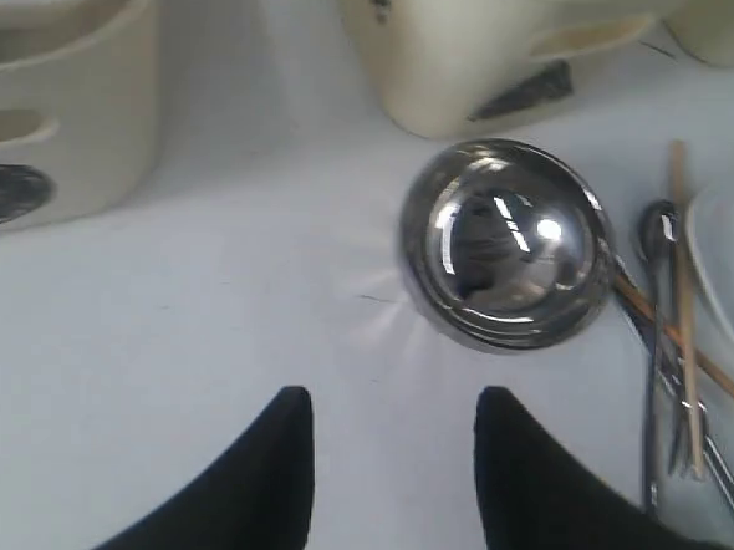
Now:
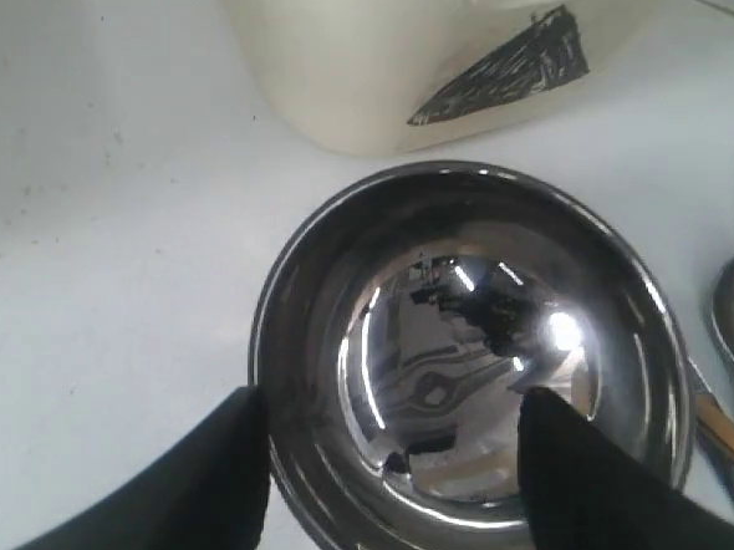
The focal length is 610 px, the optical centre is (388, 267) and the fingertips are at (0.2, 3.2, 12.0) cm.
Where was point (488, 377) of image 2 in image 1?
[509, 253]
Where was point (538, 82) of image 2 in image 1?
[543, 98]
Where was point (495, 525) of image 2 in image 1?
[513, 320]
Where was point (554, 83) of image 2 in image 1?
[553, 99]
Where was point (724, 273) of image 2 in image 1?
[646, 212]
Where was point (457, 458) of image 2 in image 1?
[494, 291]
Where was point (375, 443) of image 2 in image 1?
[452, 283]
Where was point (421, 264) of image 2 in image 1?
[478, 194]
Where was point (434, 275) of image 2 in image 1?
[484, 201]
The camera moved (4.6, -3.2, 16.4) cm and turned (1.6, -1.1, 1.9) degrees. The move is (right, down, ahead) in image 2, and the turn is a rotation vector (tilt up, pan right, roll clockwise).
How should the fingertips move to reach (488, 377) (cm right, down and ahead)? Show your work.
Match in image 1: (509, 253)
Lens distortion: small
With the camera's turn undone = (509, 253) rotated by (-1.6, 1.1, -1.9) degrees = (521, 266)
Shift in y = 266 − 377 = -111 px
Pixels from centre = 266 − 267 = -1 px
Depth = (focal length × move down − pixels from centre × move ahead) ÷ shift = (610 × (-3.2) − (-1) × 16.4) ÷ (-111) = (-1952 − (-16.4)) ÷ (-111) = -1935.6 ÷ (-111) = 17.4 cm
Right of the camera = (x − centre x) × depth ÷ focal length = (488 − 388) × 17.4 ÷ 610 = 2.9 cm
Down from the camera = (y − centre y) × depth ÷ focal length = (377 − 267) × 17.4 ÷ 610 = 3.1 cm
From the fingertips = (right, down, depth) − fingertips = (2.9, 3.1, 17.4) − (0.2, 3.2, 12.0) = (2.7, -0.1, 5.4) cm
Between the fingers? no
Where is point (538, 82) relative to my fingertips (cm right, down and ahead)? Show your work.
Match in image 1: (543, 98)
Lens distortion: small
With the camera's turn undone = (543, 98) rotated by (-1.6, 1.1, -1.9) degrees = (549, 110)
Shift in y = 110 − 82 = 28 px
Pixels from centre = 110 − 267 = -157 px
Depth = (focal length × move down − pixels from centre × move ahead) ÷ shift = (610 × (-3.2) − (-157) × 16.4) ÷ 28 = (-1952 − (-2574.8)) ÷ 28 = 622.8 ÷ 28 = 22.2 cm
Right of the camera = (x − centre x) × depth ÷ focal length = (538 − 388) × 22.2 ÷ 610 = 5.5 cm
Down from the camera = (y − centre y) × depth ÷ focal length = (82 − 267) × 22.2 ÷ 610 = -6.7 cm
From the fingertips = (right, down, depth) − fingertips = (5.5, -6.7, 22.2) − (0.2, 3.2, 12.0) = (5.3, -9.9, 10.2) cm
Between the fingers? no
